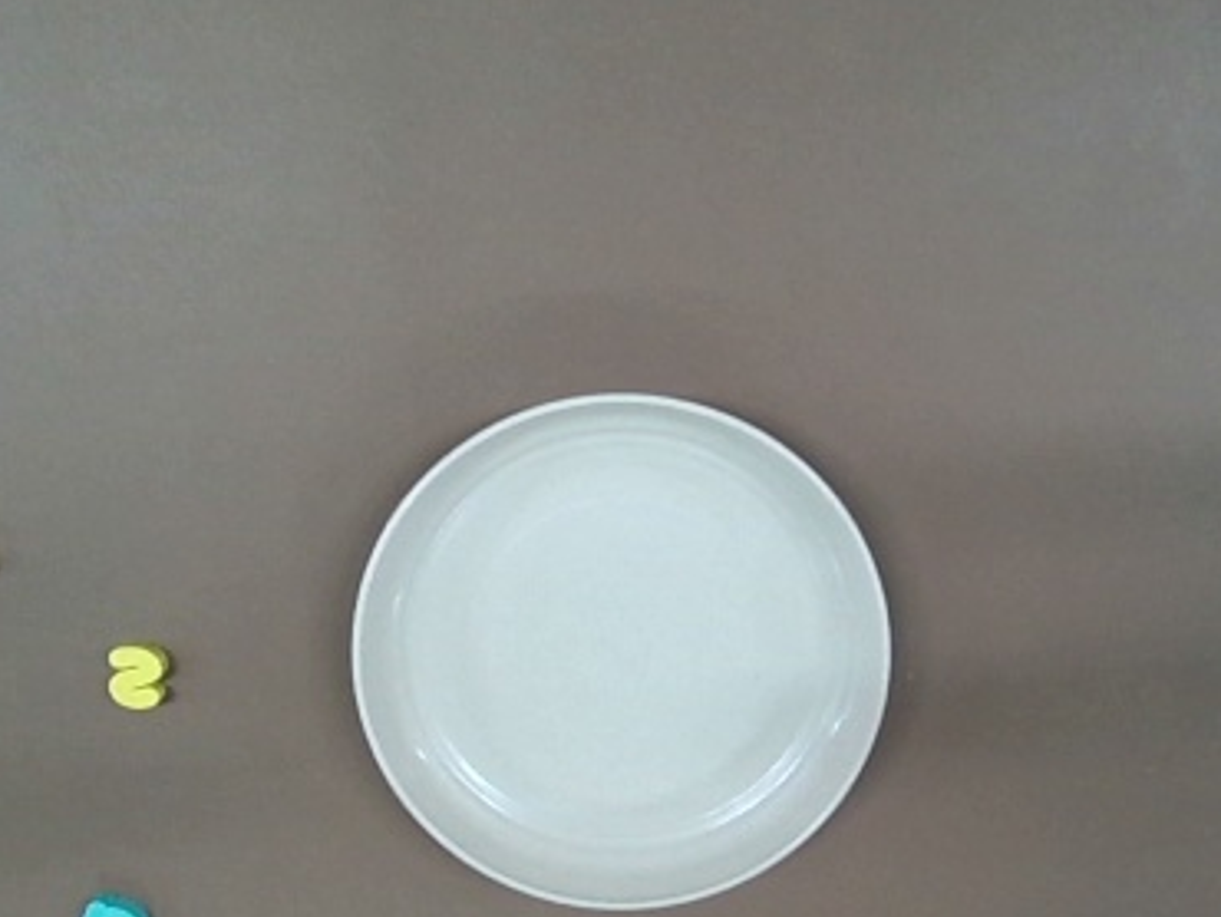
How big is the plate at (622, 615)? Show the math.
Physical size ≈ 19.7 cm
Edges: (354, 653), (889, 653)
Apparent size = 889 − 354 = 535 px
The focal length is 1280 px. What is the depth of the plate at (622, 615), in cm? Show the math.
Depth = focal length × physical size ÷ apparent size = 1280 × 19.7 ÷ 535 = 47.1 cm
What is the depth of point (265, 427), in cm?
46.9
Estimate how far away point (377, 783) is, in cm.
50.5
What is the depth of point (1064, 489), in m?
0.484
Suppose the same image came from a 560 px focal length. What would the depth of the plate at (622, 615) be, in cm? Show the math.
Depth = focal length × physical size ÷ apparent size = 560 × 19.7 ÷ 535 = 20.6 cm
